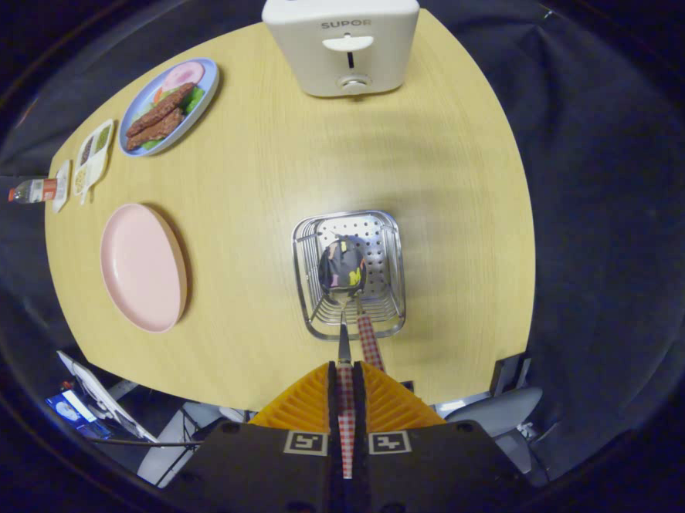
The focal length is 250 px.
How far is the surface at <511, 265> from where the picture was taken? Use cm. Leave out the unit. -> 25.6
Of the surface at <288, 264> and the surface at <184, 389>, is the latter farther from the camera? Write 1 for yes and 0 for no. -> 1
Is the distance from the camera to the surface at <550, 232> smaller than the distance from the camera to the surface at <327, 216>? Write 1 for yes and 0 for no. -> 0
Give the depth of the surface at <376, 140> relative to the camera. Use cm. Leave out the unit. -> 25.2
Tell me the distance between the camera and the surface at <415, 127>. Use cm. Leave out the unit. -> 24.5
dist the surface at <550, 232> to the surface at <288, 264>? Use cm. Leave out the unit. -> 60.4
